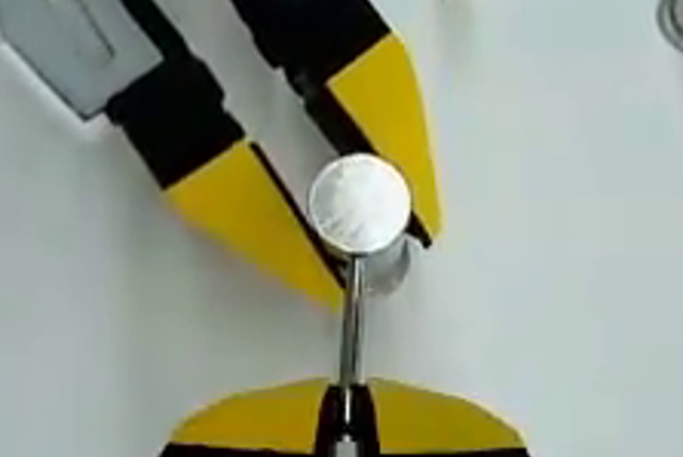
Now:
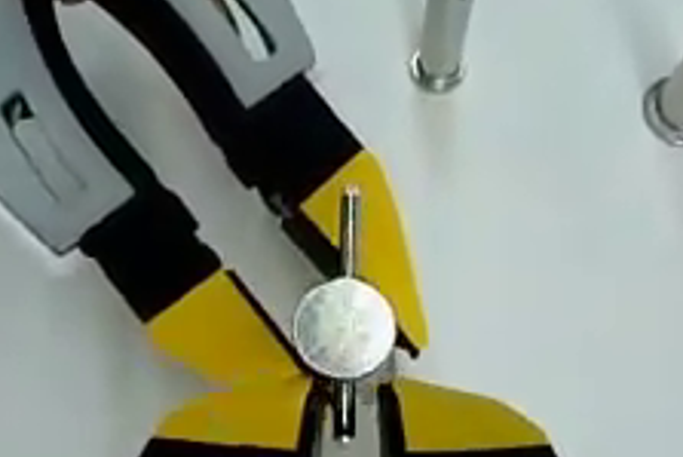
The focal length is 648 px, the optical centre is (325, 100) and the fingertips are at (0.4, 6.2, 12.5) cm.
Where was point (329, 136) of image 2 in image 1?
[357, 17]
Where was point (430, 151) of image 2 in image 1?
[448, 46]
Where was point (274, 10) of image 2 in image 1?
out of view
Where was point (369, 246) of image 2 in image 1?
[388, 131]
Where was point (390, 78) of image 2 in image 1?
out of view
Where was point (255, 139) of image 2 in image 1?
[284, 19]
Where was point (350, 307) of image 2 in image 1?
[367, 183]
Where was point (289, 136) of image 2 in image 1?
[318, 16]
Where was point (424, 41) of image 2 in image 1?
out of view
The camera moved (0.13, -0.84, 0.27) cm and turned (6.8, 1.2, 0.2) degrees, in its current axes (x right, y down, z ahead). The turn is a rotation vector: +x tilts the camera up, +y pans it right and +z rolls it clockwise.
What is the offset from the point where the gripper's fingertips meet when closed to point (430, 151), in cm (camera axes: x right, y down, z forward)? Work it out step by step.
Match in image 1: (448, 46)
Lens distortion: too large to triangulate
Depth: about 20.3 cm
Right of the camera = (x - centre x) * depth / focal length = (430 - 325) * 20.3 / 648 = 3.3 cm
Down from the camera = (y - centre y) * depth / focal length = (151 - 100) * 20.3 / 648 = 1.6 cm
From the fingertips = (right, down, depth) - fingertips = (3.3, 1.6, 20.3) - (0.4, 6.2, 12.5) = (2.9, -4.6, 7.8) cm
Is that point where the fingertips would close? no
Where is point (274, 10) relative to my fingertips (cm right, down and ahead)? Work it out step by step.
Match in image 1: out of view, so can't triangulate
Depth: about 14.6 cm
Right of the camera = (x - centre x) * depth / focal length = (274 - 325) * 14.6 / 648 = -1.1 cm
Down from the camera = (y - centre y) * depth / focal length = (10 - 100) * 14.6 / 648 = -2.0 cm
From the fingertips = (right, down, depth) - fingertips = (-1.1, -2.0, 14.6) - (0.4, 6.2, 12.5) = (-1.5, -8.2, 2.1) cm
Is that point where the fingertips would close? no
